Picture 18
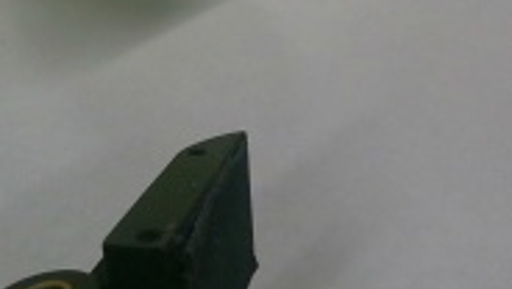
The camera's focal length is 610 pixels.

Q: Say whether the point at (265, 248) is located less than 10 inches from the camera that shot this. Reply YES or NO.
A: YES
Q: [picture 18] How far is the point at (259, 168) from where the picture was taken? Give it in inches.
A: About 6.5 inches
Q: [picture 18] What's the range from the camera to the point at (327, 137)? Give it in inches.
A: About 6.8 inches
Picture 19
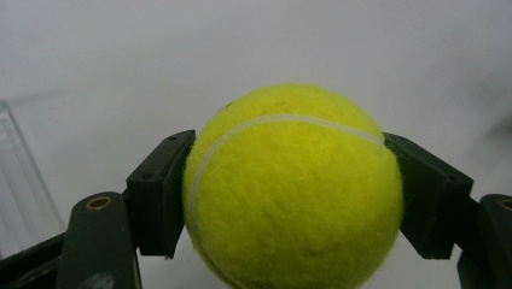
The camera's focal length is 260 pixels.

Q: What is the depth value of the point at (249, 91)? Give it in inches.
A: About 9.3 inches
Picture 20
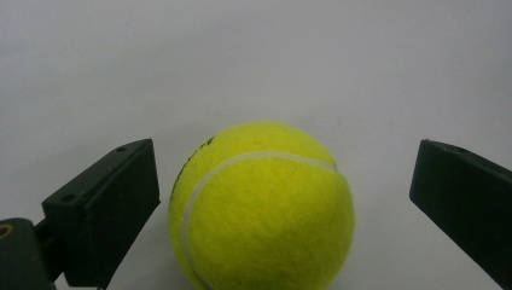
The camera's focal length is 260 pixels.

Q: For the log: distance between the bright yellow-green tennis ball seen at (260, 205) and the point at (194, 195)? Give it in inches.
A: About 0.8 inches
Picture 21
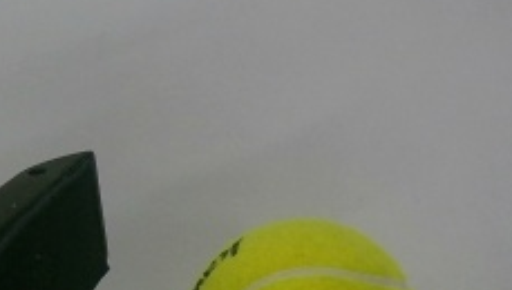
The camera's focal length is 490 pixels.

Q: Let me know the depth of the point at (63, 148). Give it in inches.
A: About 7.3 inches
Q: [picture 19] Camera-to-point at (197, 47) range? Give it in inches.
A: About 9.5 inches
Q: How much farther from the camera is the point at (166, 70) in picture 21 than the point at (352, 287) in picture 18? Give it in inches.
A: 2.3 inches
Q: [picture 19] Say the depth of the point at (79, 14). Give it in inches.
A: About 9.2 inches
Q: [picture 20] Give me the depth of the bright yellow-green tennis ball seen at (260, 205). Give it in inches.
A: About 2.8 inches
